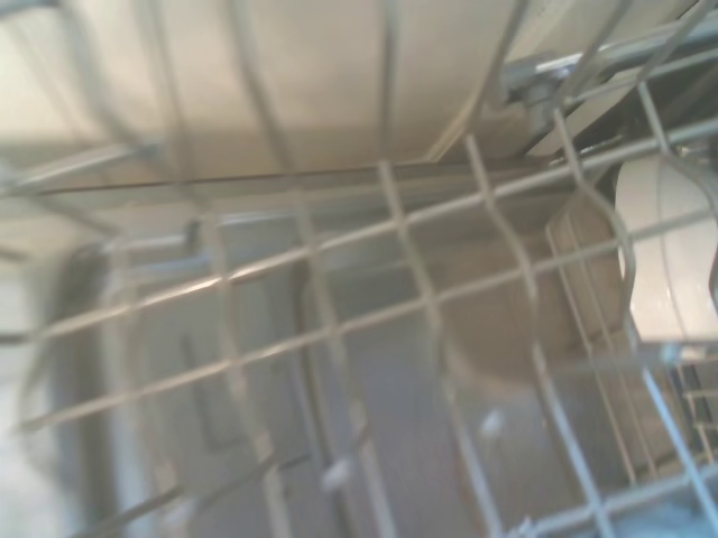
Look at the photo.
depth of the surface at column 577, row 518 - 22 cm.
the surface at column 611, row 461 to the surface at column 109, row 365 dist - 39 cm.
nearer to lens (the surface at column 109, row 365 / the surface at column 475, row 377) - The surface at column 109, row 365.
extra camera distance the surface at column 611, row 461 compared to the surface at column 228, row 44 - 16 cm.
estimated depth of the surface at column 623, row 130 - 57 cm.
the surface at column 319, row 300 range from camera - 42 cm.
